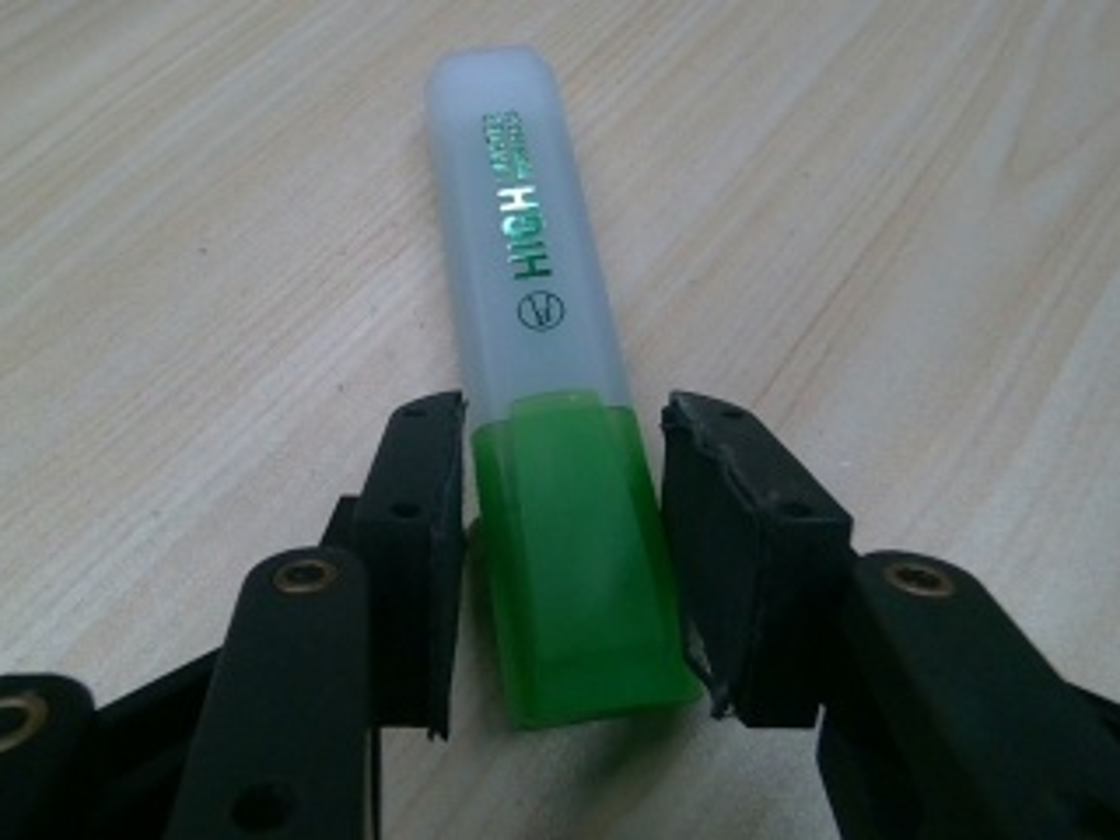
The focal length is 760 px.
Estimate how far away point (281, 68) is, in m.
0.167
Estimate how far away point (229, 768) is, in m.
0.050
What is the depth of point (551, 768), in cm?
10.0
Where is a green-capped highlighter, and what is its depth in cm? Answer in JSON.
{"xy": [568, 516], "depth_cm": 8.9}
